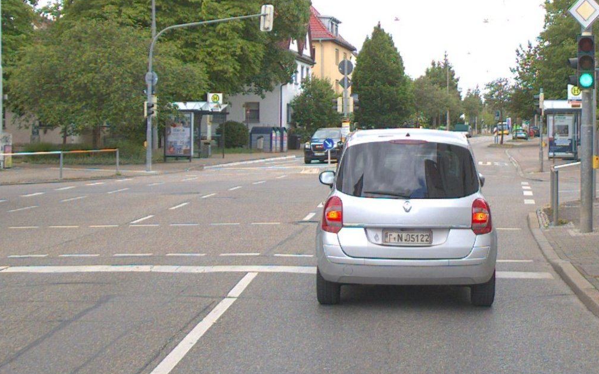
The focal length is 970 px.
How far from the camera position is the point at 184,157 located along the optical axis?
51003mm

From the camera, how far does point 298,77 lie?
77.8 m

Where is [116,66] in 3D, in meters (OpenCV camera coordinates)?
(-8.08, -5.13, 43.84)

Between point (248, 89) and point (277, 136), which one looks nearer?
point (277, 136)

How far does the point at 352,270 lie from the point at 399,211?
617mm

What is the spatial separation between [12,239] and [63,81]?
30438mm

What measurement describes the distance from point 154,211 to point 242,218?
3017mm

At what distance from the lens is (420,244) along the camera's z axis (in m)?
8.11

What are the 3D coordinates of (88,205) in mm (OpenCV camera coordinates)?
(-4735, 384, 22576)

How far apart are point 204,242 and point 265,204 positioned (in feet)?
22.6

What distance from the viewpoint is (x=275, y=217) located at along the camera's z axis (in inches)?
706

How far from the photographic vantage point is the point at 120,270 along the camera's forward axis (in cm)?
1128

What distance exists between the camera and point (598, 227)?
15.2m

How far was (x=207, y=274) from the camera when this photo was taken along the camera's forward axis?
10817 millimetres

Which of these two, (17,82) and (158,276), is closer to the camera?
(158,276)

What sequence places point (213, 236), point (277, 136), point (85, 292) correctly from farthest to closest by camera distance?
1. point (277, 136)
2. point (213, 236)
3. point (85, 292)

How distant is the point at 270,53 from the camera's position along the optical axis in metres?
63.8

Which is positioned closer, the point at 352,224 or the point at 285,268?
the point at 352,224

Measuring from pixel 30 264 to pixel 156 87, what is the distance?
1268 inches

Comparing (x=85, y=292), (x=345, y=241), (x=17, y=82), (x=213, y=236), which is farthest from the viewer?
(x=17, y=82)

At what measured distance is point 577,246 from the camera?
1310 cm

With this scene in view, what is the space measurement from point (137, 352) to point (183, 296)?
2.44 metres

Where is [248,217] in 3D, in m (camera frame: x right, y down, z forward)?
(-0.92, 0.54, 18.02)
